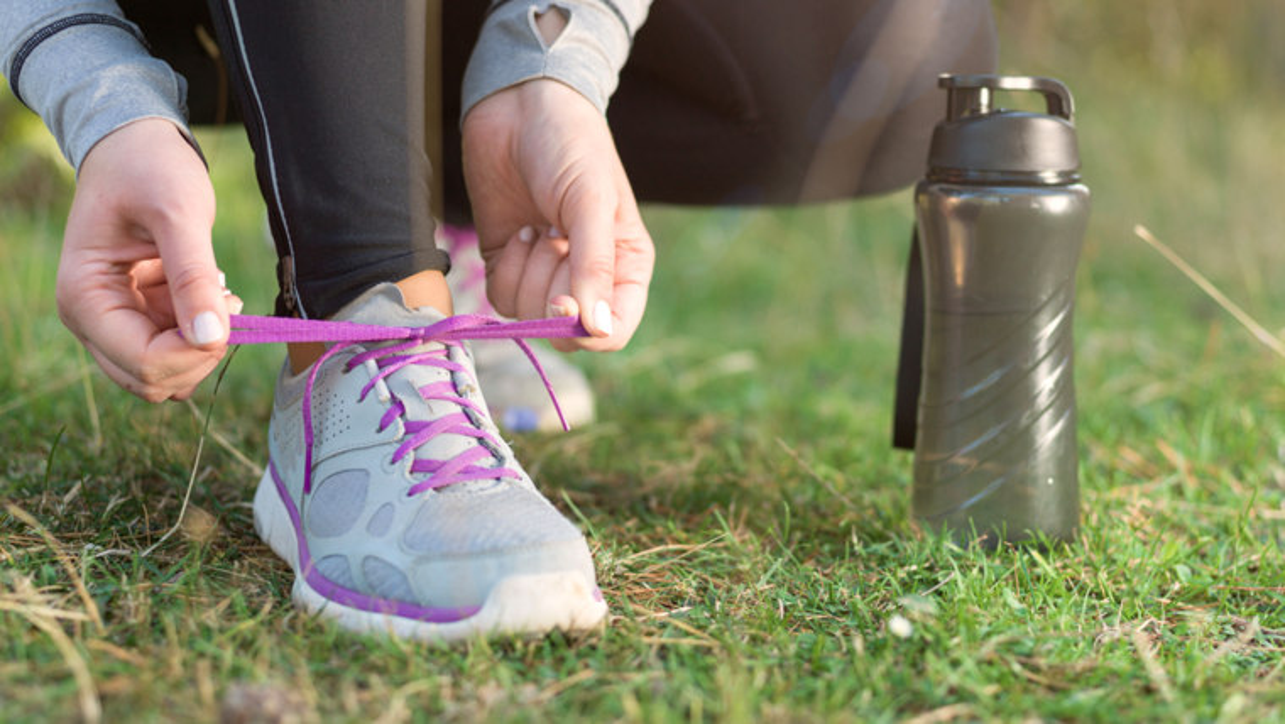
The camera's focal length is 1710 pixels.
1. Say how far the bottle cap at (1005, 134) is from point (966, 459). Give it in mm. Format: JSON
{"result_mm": 169}
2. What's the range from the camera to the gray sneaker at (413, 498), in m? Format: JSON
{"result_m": 0.774}
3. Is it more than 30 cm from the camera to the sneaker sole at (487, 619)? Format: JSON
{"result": true}
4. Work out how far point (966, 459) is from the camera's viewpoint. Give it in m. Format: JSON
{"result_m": 0.890}
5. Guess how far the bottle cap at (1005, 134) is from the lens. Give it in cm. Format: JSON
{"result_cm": 85.3}
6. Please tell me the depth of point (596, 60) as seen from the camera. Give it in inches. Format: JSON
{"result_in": 34.7}
